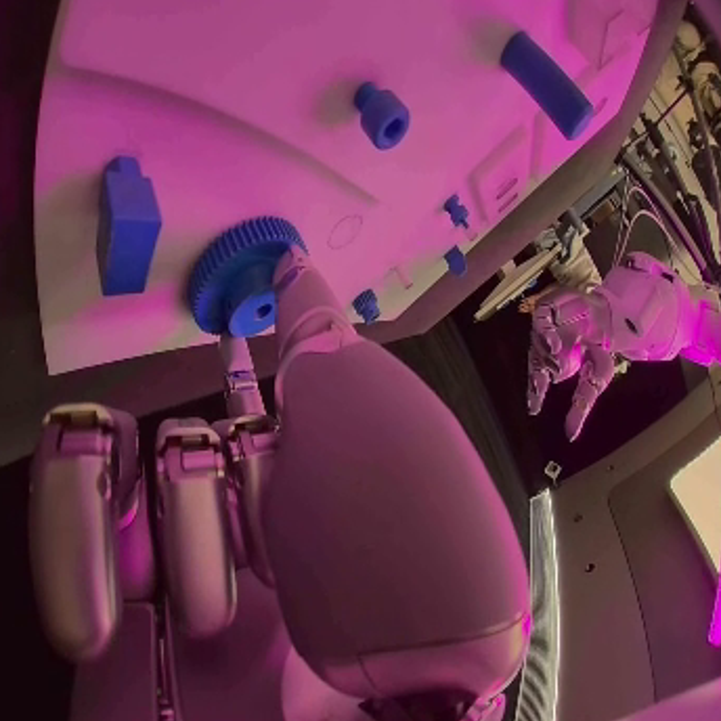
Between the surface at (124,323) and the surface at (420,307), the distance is 43.3 cm.
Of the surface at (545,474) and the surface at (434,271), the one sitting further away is the surface at (545,474).
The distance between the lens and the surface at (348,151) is 9.4 cm.
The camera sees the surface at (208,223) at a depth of 9.3 cm.
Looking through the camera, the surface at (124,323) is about 9.9 cm away.
